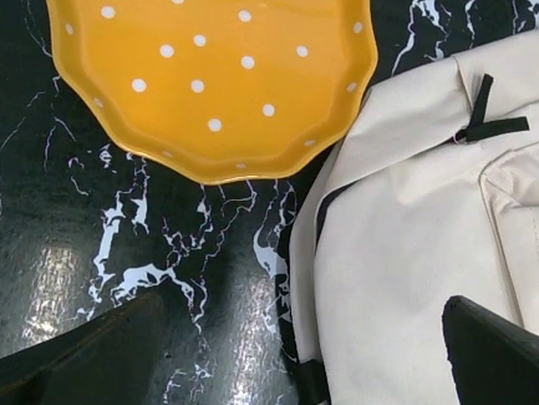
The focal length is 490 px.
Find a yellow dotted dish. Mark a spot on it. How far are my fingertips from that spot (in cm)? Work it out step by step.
Where the fingertips would meet: pixel (301, 303), depth ≈ 14.9 cm
Yellow dotted dish: pixel (213, 49), depth ≈ 30.2 cm
Ahead = object depth - fingertip depth = 30.2 - 14.9 = 15.3 cm
Right of the fingertips ≈ -5.7 cm
Down from the fingertips ≈ -13.8 cm
Distance = sqrt(ahead^2 + right^2 + down^2) = sqrt(15.3^2 + (-5.7)^2 + (-13.8)^2) = 21.4 cm
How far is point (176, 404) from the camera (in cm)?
29.6
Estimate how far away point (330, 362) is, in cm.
29.5
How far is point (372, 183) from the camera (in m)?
0.31
